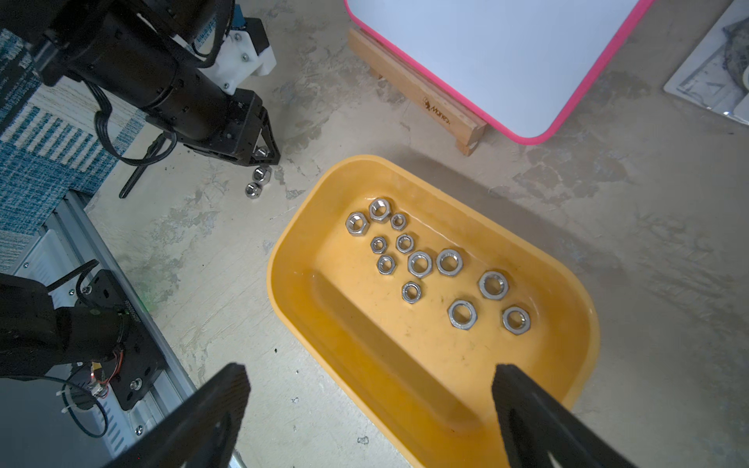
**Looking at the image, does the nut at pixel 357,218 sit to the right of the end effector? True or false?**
false

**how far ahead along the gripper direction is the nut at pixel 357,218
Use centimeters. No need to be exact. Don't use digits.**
twenty-one centimetres

